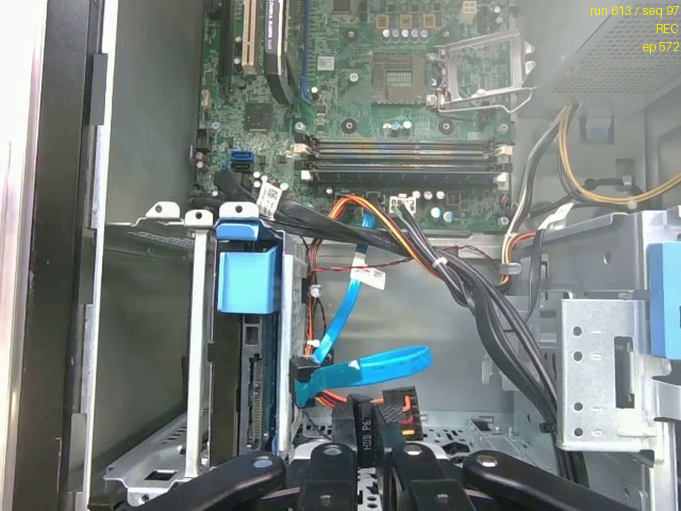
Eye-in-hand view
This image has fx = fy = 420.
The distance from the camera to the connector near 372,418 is 15.4 centimeters.
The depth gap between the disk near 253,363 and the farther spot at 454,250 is 13.8 centimeters.
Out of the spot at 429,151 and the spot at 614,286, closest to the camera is the spot at 614,286.
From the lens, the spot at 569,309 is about 16.9 centimeters away.
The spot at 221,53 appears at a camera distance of 33.1 centimeters.
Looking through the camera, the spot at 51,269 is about 16.9 centimeters away.
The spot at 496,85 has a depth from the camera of 32.2 centimeters.
